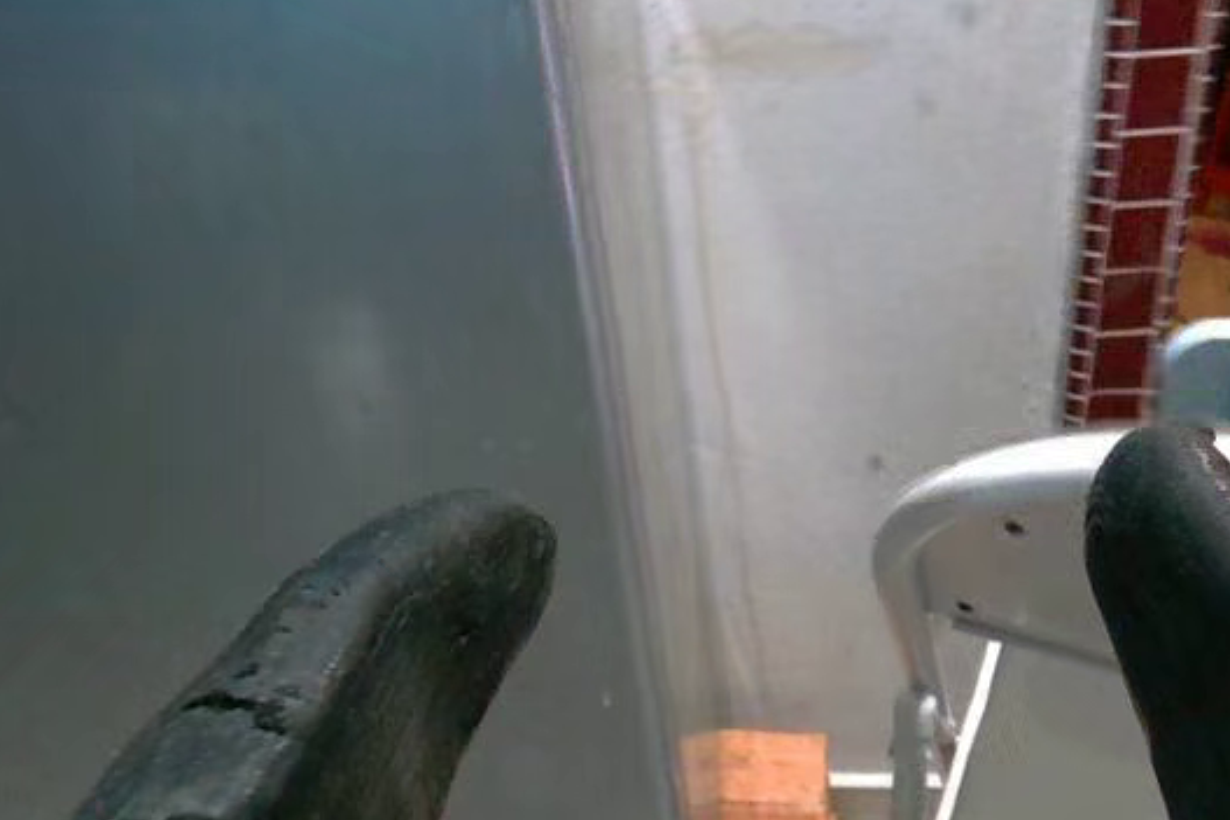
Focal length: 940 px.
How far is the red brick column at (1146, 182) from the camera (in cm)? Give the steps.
Physical size: about 7.3 cm
Opposite edges: (1088, 173), (1189, 189)
Size in the image = sqrt((1189 - 1088)^2 + (189 - 173)^2) = 102 px
Distance = focal length * physical size / size in the image = 940 * 7.3 / 102 = 67.3 cm
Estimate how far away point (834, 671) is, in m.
0.98
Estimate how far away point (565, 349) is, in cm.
35.1
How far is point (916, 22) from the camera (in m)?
0.67
